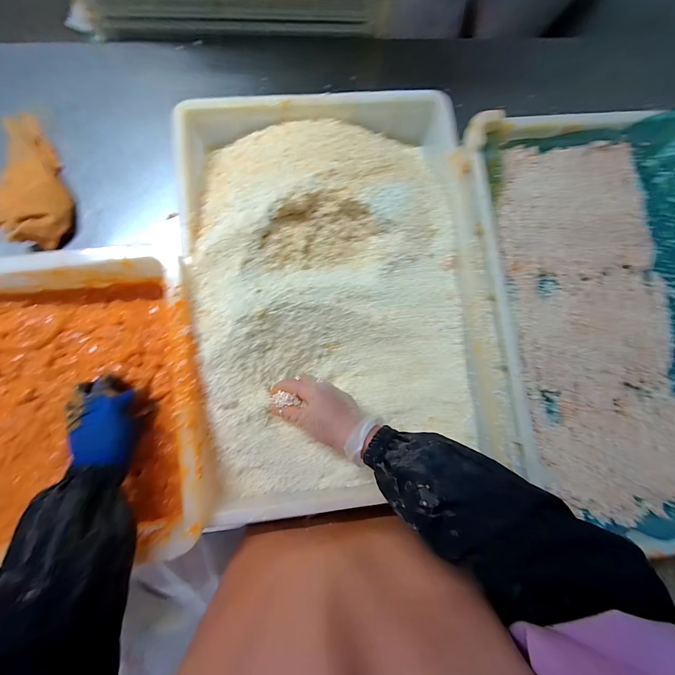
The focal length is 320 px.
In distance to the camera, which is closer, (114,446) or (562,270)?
(114,446)

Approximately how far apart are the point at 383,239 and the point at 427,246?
2.73 inches

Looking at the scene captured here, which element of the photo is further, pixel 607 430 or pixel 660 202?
pixel 660 202

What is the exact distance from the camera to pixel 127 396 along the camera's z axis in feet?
1.42

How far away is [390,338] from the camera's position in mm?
534

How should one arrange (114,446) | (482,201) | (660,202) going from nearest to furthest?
(114,446) → (482,201) → (660,202)

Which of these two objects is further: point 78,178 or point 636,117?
point 78,178

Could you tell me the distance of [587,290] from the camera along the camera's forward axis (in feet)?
1.58

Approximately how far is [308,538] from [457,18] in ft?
8.94

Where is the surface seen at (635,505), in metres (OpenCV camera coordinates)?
(0.431, 0.242, 0.460)

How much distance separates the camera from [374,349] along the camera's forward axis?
1.764ft

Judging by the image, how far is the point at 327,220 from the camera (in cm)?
49.1

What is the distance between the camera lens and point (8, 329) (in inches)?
18.18

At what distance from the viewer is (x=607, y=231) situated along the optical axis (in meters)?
0.49

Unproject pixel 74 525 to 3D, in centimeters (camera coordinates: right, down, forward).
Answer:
(-26.1, 18.7, 31.6)

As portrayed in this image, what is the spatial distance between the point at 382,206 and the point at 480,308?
0.21 meters

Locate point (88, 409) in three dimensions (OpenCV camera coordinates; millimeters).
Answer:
(-317, 91, 406)

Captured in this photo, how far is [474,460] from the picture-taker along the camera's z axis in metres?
0.34

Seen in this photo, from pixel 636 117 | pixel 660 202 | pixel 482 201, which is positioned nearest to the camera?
pixel 482 201

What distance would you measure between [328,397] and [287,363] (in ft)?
0.33

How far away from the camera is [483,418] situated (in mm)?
474

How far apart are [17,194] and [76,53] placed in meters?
0.36

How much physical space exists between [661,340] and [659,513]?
0.26 meters
